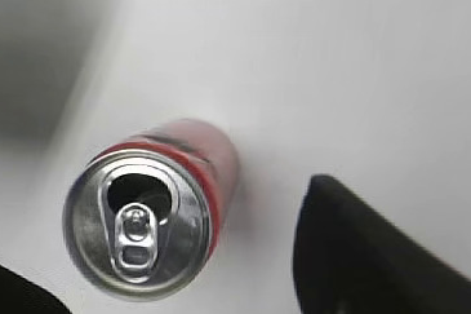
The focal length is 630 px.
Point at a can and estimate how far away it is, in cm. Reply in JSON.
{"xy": [145, 209], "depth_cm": 23.1}
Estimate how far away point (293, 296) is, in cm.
35.9
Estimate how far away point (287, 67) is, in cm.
35.7
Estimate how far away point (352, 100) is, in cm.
35.0
